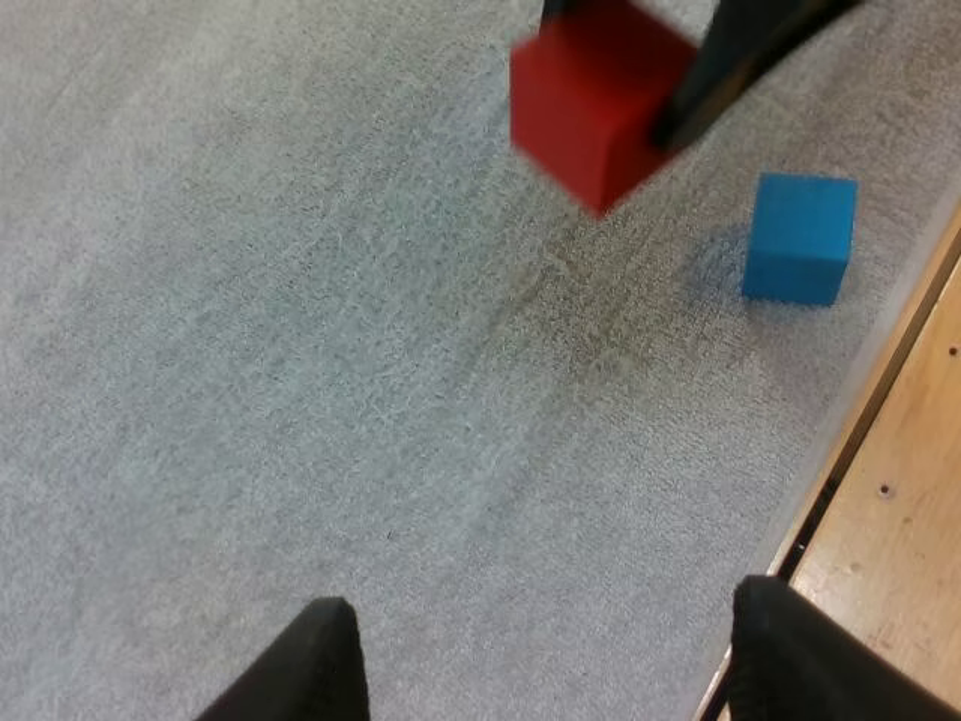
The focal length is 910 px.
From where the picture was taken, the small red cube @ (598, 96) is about 23.7 cm away.
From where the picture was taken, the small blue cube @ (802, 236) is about 37.9 cm away.
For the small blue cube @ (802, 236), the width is 4.1 cm.
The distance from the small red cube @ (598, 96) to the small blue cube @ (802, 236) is 17.4 cm.
